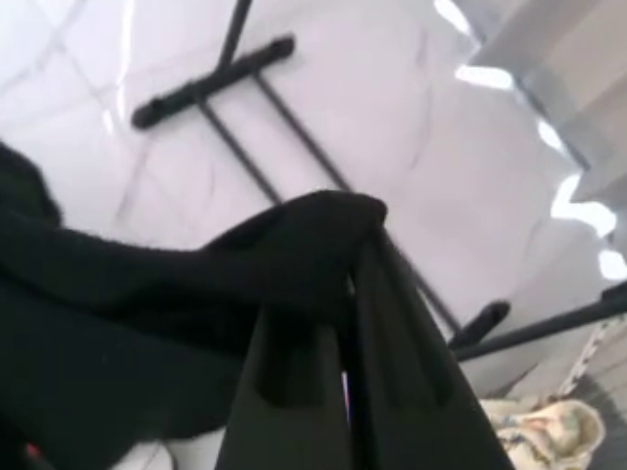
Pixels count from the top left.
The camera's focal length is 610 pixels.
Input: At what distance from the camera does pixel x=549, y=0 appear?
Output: 1.297 m
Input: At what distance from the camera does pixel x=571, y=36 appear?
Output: 1.359 m
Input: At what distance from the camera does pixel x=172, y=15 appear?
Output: 1.273 m
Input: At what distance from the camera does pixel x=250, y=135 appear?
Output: 1.236 m
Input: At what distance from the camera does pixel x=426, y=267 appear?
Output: 1.266 m
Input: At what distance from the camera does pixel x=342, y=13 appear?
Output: 1.434 m
